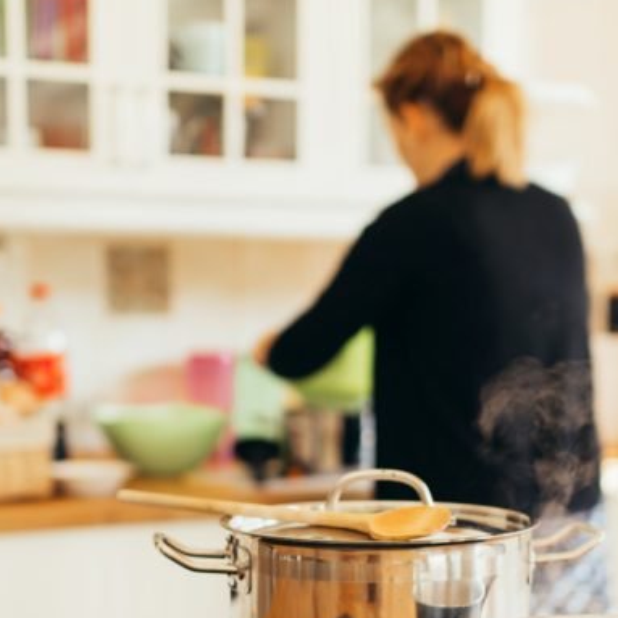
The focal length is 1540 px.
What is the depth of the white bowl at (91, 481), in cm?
268.2
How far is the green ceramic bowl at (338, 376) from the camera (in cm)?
288.7
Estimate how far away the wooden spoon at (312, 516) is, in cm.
111.9
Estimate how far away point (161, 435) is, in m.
2.814
